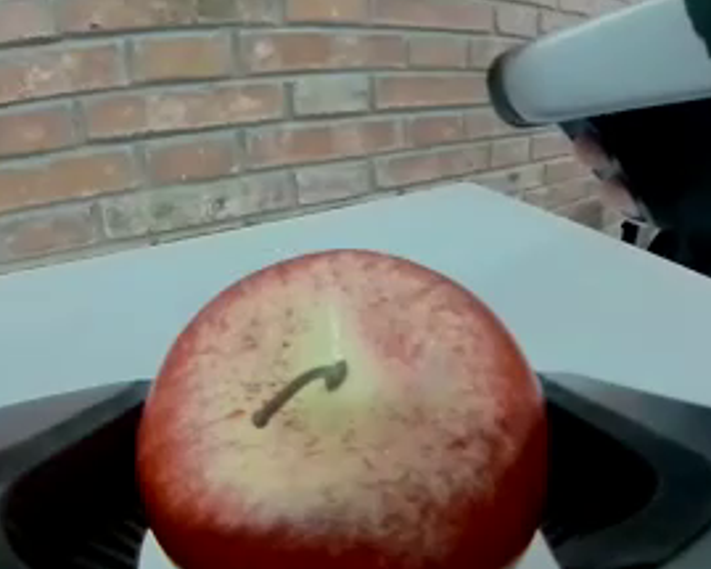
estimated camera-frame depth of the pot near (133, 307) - Not in this picture.
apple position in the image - (342, 432)
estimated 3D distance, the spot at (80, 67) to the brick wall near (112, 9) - 6.8 cm.
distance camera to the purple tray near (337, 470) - No purple tray in view.
